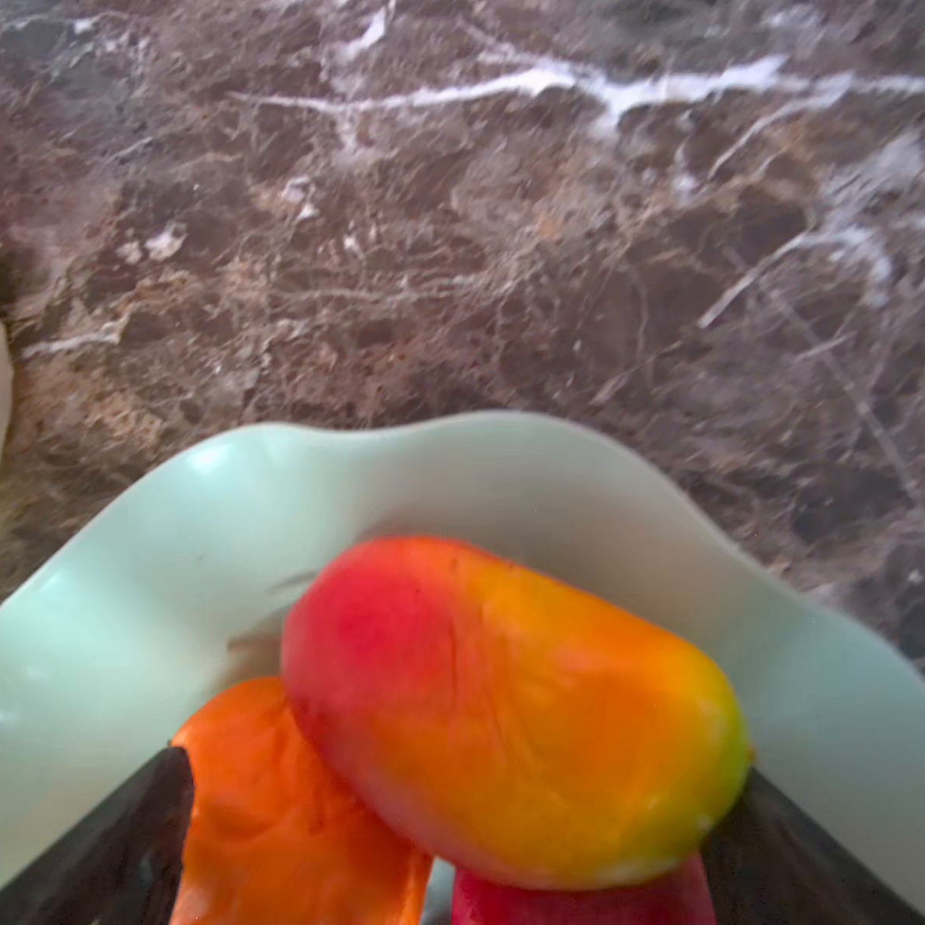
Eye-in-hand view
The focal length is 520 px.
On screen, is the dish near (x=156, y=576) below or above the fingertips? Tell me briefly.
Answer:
The dish near (x=156, y=576) appears above the fingertips in the photo.
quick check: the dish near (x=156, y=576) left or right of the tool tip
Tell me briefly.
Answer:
Left, I think.
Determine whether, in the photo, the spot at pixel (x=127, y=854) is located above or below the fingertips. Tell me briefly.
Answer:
The spot at pixel (x=127, y=854) appears below the fingertips in the photo.
